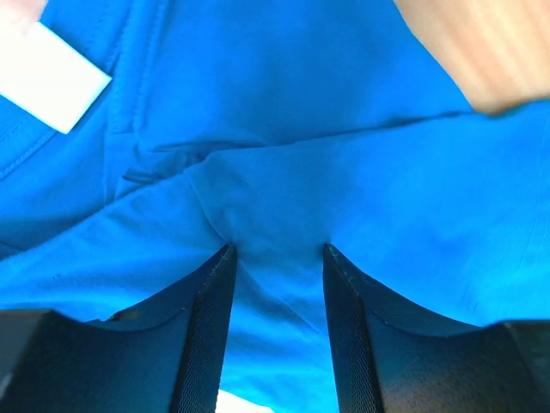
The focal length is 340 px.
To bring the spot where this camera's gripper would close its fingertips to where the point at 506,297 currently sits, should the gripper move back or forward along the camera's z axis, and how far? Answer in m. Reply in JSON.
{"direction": "forward", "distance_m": 0.025}

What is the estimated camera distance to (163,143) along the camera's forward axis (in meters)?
0.13

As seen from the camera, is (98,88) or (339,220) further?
(339,220)

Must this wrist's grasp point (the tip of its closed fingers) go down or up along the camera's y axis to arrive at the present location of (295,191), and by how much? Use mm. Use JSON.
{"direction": "up", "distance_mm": 28}

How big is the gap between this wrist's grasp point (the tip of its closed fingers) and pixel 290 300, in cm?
2.5

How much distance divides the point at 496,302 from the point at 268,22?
173 mm

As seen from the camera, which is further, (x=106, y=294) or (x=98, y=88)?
(x=106, y=294)

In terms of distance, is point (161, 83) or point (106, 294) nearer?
point (161, 83)

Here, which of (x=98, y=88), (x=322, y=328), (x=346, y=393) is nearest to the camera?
(x=346, y=393)

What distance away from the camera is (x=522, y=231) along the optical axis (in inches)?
6.32

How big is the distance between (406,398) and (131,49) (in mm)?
127

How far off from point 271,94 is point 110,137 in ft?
0.20

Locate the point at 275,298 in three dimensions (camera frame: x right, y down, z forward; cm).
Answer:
(-0.3, 4.2, 15.8)

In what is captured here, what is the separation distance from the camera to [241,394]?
0.570 ft

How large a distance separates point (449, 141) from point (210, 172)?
0.10m

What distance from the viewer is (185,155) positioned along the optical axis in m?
0.13

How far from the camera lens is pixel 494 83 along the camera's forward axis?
0.14 meters

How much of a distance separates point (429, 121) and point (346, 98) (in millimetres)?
35

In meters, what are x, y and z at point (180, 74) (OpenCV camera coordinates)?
(-0.037, -0.049, 0.122)

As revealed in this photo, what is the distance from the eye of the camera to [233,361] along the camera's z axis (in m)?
0.16

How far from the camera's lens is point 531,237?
0.533ft

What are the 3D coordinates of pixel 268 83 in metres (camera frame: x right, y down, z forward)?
(-0.005, -0.048, 0.128)

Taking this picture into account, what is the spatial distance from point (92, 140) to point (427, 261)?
0.499ft

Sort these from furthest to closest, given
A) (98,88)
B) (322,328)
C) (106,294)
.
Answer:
(322,328), (106,294), (98,88)

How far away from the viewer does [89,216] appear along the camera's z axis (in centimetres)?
13.2

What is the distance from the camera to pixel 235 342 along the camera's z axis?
0.520 ft

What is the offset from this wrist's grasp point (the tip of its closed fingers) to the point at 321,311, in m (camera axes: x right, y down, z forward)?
(0.021, 0.029, 0.011)
